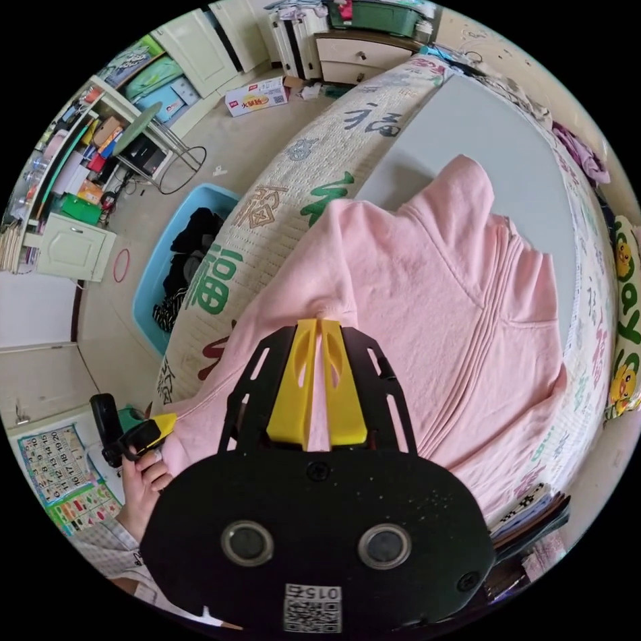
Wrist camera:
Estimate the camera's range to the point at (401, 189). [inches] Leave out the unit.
11.3
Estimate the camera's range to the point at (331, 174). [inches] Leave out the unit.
13.2
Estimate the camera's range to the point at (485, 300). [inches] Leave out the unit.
10.1
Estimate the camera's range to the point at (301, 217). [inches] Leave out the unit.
13.3
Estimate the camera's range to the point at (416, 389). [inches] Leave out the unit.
11.0
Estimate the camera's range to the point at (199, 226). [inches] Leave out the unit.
31.3
